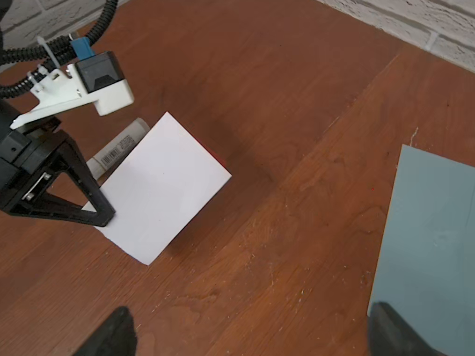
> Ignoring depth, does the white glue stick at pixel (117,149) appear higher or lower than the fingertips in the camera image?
higher
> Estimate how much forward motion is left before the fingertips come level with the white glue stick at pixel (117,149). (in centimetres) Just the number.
32.3
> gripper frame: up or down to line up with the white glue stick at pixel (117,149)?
down
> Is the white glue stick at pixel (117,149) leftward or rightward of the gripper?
left
